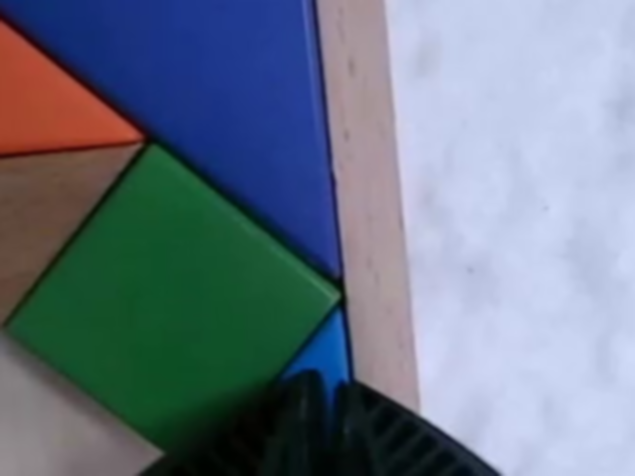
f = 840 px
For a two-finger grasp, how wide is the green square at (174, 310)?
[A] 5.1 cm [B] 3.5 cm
[B]
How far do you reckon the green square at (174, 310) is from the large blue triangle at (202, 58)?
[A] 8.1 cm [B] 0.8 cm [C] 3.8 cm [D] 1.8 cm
[C]
